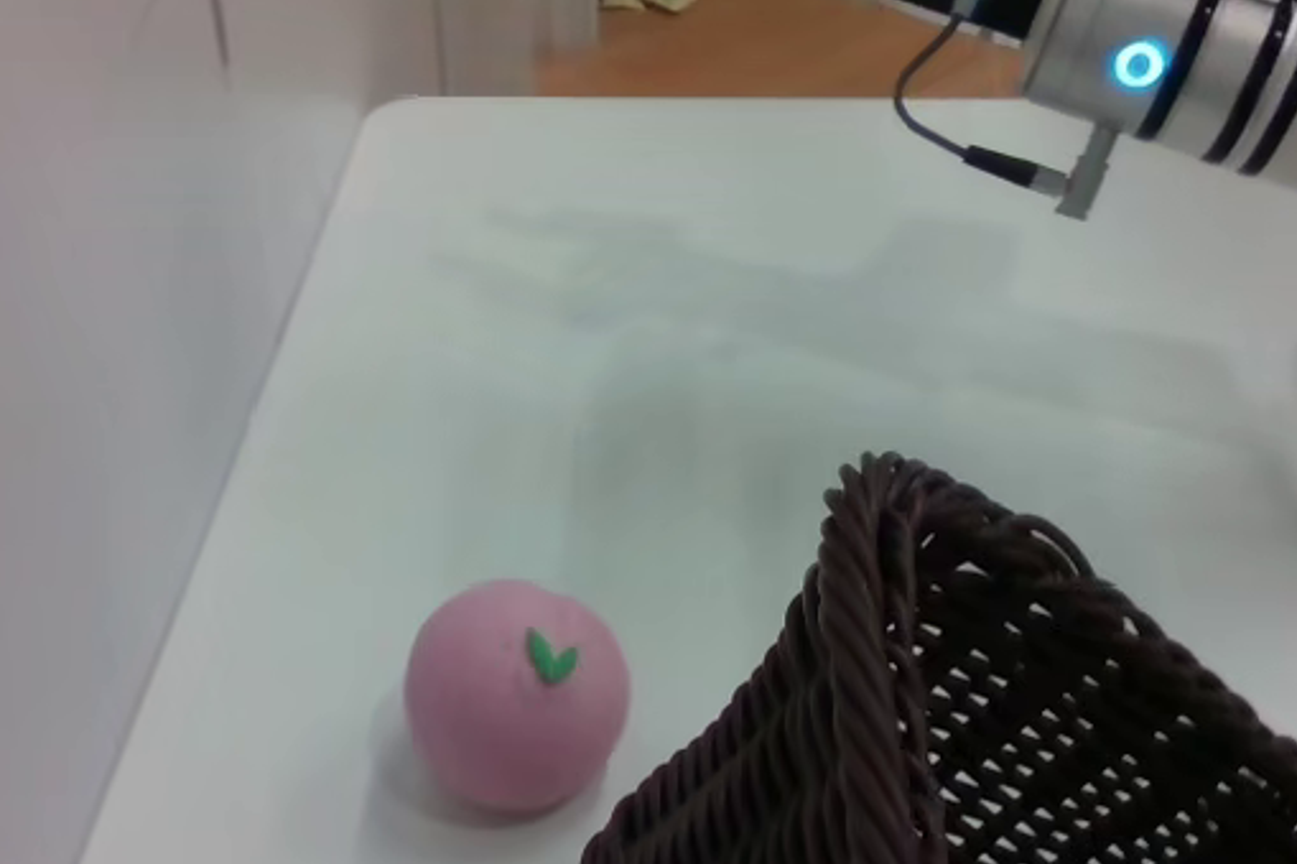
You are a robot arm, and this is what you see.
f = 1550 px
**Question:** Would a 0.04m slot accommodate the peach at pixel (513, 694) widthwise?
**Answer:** No.

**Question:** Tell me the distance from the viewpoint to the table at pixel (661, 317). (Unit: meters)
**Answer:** Around 0.627m.

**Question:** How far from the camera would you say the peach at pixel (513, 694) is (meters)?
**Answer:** Roughly 0.417m.

